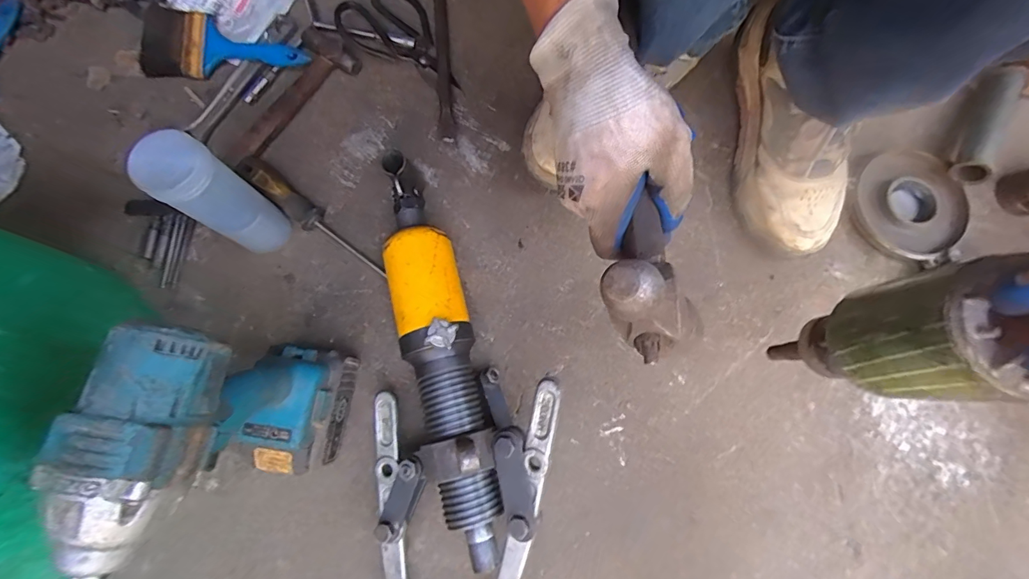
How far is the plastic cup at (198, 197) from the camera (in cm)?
41.5
